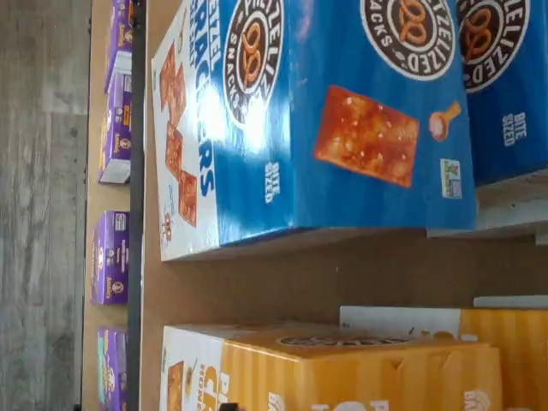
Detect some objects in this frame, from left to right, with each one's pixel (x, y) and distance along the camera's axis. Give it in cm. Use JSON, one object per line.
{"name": "purple snack box", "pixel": [110, 252], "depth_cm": 76.4}
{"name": "purple snack box", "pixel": [111, 342], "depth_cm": 78.5}
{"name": "purple snack box", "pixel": [116, 144], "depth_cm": 79.4}
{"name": "purple snack box", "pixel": [119, 51], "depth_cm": 82.5}
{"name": "blue cracker box", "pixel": [272, 118], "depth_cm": 17.4}
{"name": "yellow cracker box", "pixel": [295, 367], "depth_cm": 15.2}
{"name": "blue cracker box", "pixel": [504, 43], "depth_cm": 23.2}
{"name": "yellow cracker box", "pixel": [521, 336], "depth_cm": 23.6}

